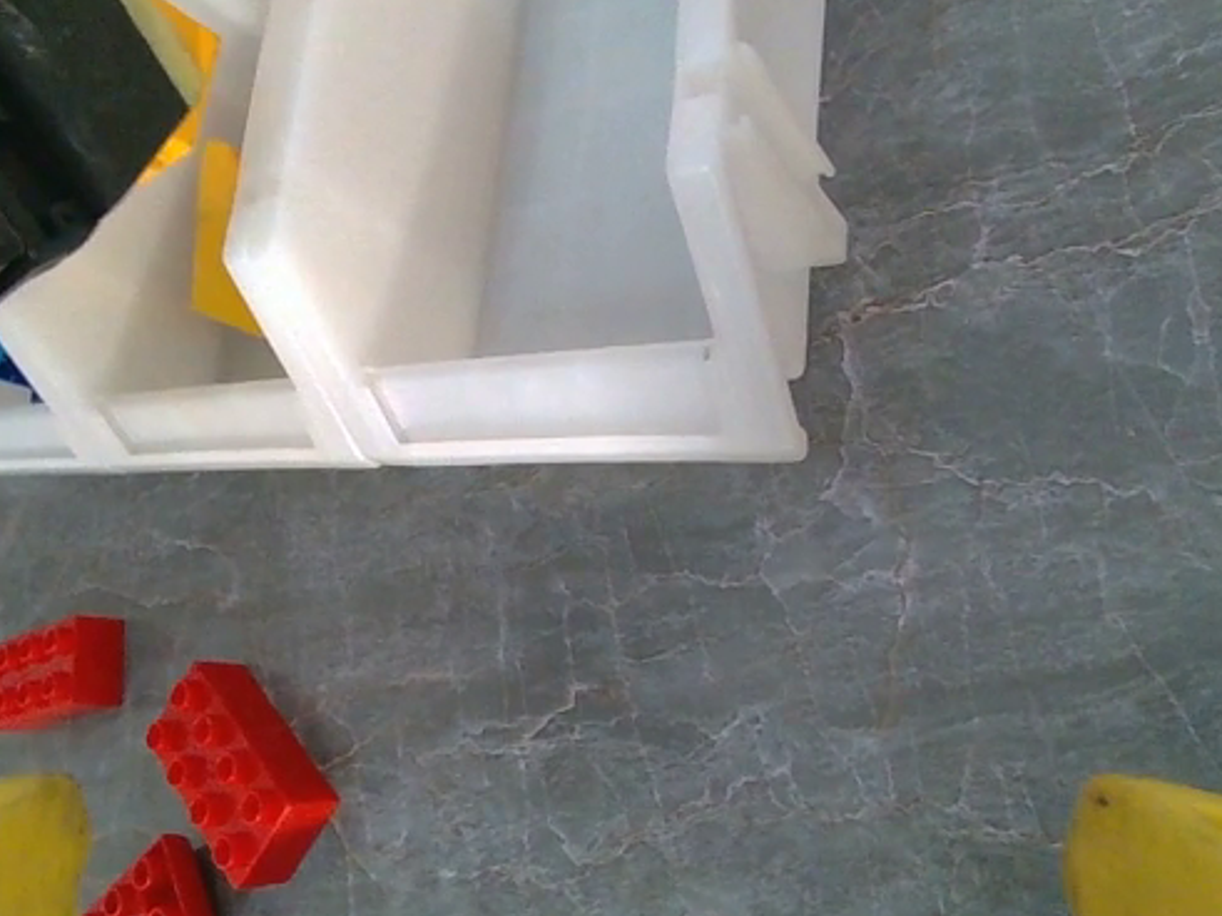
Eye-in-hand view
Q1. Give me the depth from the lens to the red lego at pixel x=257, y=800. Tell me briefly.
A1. 26.8 centimeters from the camera.

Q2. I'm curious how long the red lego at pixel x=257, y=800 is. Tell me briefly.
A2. That's around 6.5 centimeters.

